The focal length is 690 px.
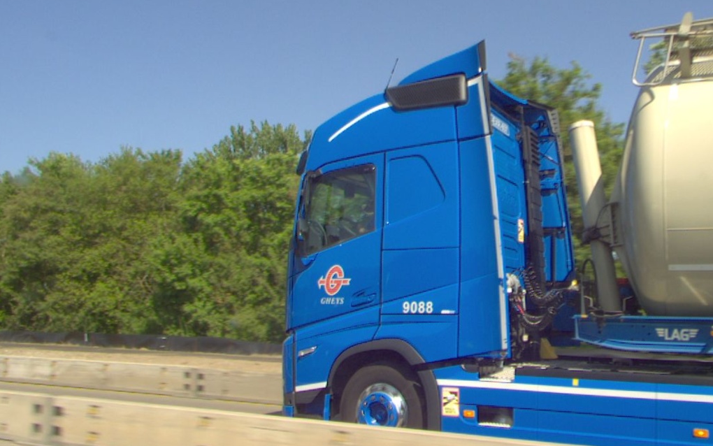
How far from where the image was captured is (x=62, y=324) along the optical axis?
31378 mm

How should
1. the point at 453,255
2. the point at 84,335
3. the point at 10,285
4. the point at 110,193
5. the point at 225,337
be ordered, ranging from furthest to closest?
the point at 10,285 → the point at 110,193 → the point at 84,335 → the point at 225,337 → the point at 453,255

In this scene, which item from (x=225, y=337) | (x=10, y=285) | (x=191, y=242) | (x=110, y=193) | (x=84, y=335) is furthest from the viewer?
(x=10, y=285)

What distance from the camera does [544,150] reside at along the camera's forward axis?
7411 millimetres

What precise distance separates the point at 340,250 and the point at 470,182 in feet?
4.75

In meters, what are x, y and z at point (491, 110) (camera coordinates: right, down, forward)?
(1.26, -1.00, 6.34)

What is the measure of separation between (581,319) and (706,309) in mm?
1310

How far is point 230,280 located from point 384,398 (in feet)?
65.9

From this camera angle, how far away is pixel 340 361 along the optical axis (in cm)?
689

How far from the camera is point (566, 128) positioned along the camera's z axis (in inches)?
306

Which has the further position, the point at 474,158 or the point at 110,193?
the point at 110,193

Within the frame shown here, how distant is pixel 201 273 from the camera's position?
28.2 meters

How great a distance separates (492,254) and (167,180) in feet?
95.1

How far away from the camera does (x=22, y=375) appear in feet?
48.8

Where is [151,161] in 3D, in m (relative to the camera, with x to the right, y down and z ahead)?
(-8.96, -2.56, 32.31)

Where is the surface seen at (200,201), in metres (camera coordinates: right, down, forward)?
(-6.16, -0.80, 28.94)

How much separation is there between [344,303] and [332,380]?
2.49ft

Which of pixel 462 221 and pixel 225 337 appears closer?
pixel 462 221

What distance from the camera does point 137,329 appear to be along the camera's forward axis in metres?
28.8

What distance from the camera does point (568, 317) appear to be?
6.61m

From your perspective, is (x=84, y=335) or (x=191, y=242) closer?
(x=191, y=242)

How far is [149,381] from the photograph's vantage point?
12919mm

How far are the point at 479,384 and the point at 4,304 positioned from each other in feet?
130
